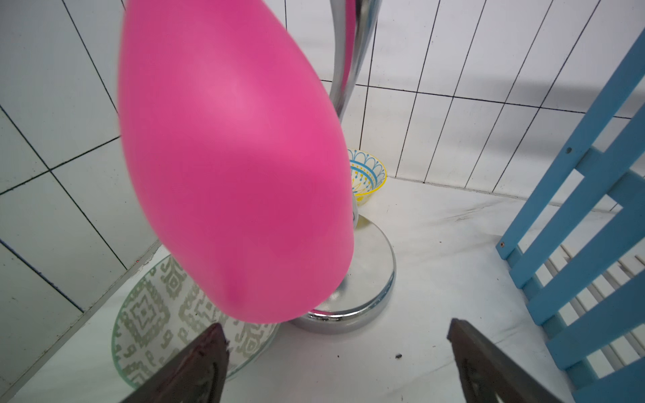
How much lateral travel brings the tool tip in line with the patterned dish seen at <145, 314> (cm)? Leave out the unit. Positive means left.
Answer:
13.9
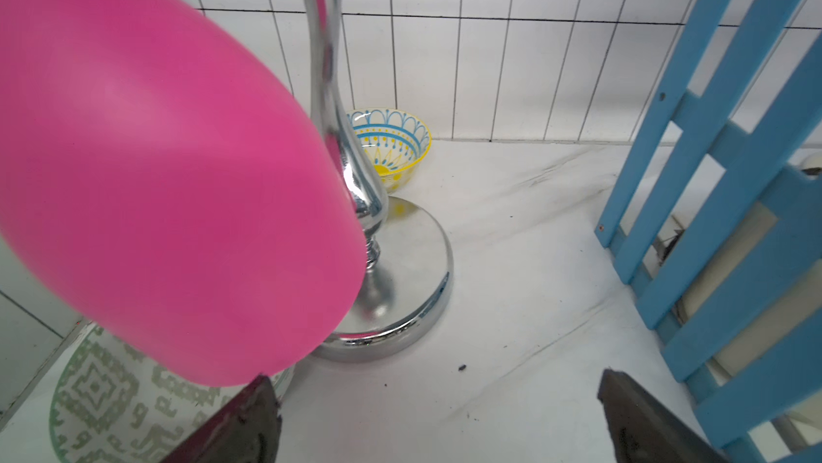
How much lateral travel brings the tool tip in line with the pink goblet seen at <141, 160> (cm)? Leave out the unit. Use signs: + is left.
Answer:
6.0
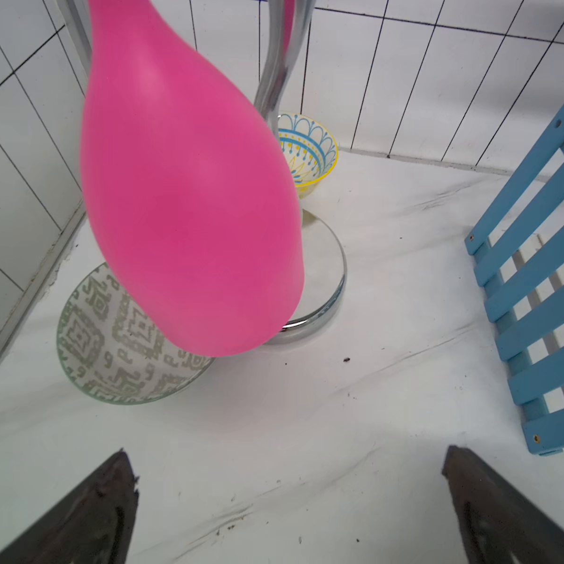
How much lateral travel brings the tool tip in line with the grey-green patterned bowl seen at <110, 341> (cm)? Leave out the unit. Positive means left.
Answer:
13.4
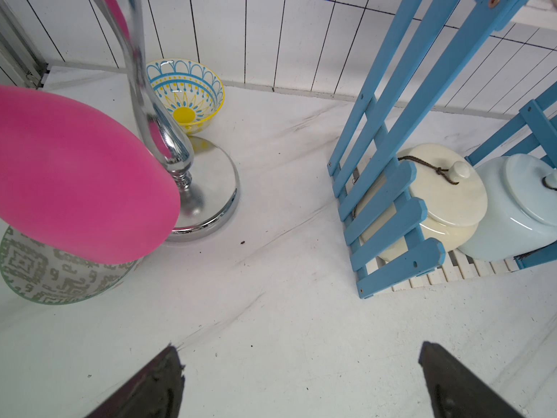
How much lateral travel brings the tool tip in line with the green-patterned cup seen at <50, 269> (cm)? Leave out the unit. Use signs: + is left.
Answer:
24.6
